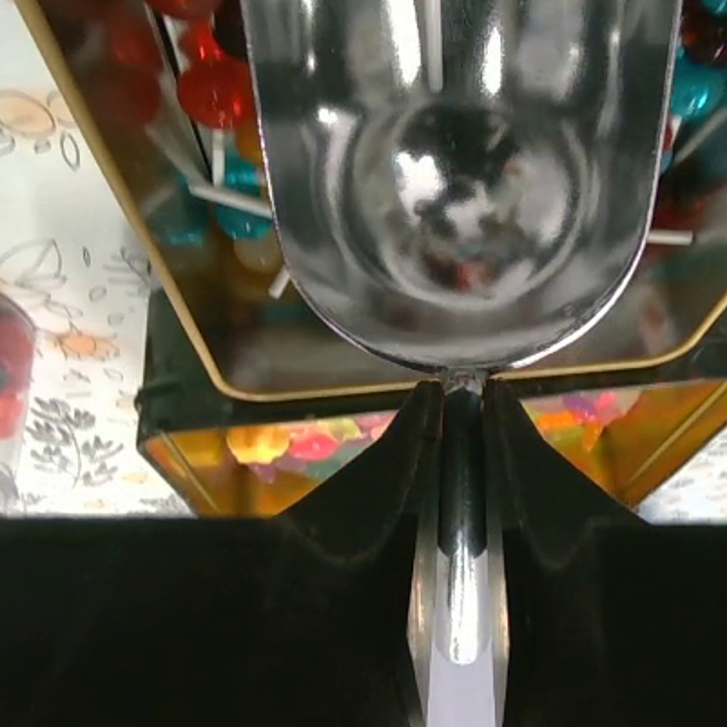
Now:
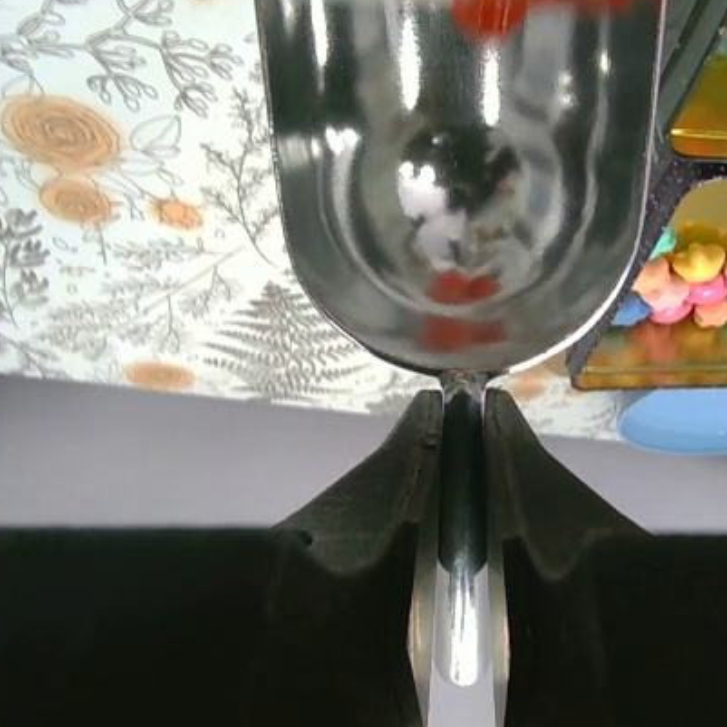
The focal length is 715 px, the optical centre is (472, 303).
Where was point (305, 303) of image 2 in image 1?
hidden
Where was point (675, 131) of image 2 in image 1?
hidden
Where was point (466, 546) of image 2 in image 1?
moved
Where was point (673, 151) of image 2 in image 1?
hidden
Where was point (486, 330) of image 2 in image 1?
moved
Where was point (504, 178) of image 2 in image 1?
moved
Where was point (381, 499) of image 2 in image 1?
on the gripper
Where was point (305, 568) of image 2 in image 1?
on the gripper
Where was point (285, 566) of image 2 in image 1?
on the gripper
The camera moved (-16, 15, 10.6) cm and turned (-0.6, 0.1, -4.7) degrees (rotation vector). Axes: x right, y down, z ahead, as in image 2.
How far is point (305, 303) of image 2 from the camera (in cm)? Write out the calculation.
In image 1: hidden, so can't triangulate
Estimated depth ≈ 37.3 cm
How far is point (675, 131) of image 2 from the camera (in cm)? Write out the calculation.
In image 1: hidden, so can't triangulate
Estimated depth ≈ 21.0 cm
